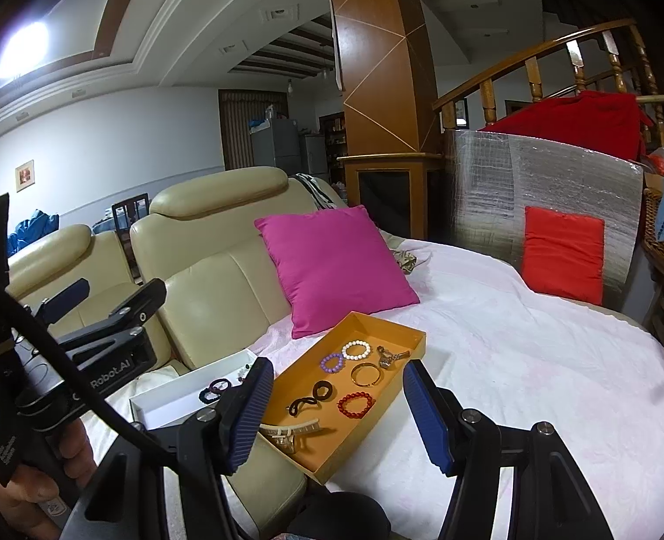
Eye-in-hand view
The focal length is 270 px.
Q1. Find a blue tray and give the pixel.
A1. The camera can't see the blue tray from here.

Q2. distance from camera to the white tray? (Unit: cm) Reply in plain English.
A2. From the lens, the white tray is about 43.8 centimeters away.

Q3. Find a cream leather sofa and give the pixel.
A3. column 209, row 255

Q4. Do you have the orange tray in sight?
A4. yes

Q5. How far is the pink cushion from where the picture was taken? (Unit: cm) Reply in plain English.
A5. Relative to the camera, the pink cushion sits at a depth of 71.3 centimeters.

